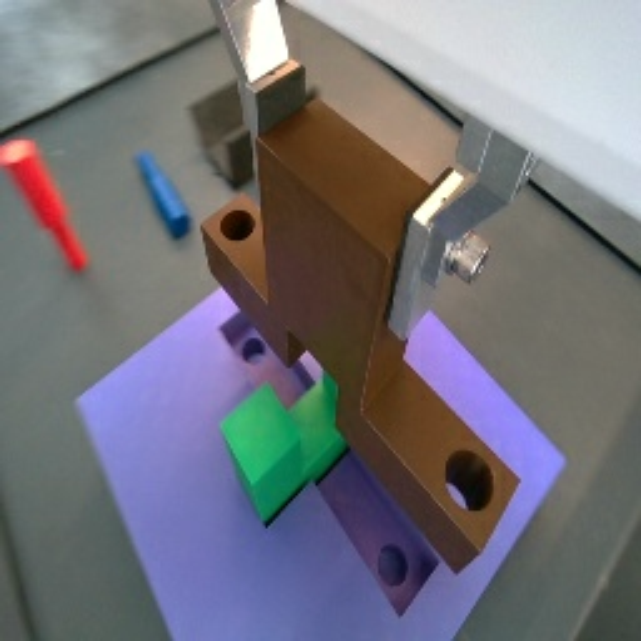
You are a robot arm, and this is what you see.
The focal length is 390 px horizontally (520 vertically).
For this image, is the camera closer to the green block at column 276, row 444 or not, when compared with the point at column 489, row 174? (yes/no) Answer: No.
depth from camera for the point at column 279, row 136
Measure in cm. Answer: Around 14.4 cm.
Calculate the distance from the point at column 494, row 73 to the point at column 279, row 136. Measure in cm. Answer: Just about 9.4 cm.
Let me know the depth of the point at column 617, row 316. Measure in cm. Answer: I'd say 36.1 cm.
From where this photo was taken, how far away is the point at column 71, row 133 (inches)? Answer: About 18.4 in from the camera.
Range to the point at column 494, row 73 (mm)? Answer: The depth is 63 mm.
